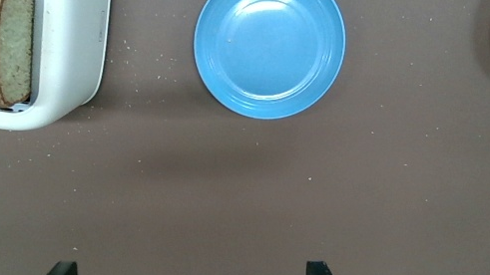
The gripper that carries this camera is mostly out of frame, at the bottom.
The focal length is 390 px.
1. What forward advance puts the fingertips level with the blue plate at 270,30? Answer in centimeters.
37.0 cm
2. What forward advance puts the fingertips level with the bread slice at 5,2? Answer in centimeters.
14.7 cm
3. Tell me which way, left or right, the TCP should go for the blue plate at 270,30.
right
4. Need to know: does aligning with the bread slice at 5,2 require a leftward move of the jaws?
yes
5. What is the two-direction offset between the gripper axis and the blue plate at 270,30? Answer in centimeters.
right by 8.1 cm, up by 15.6 cm
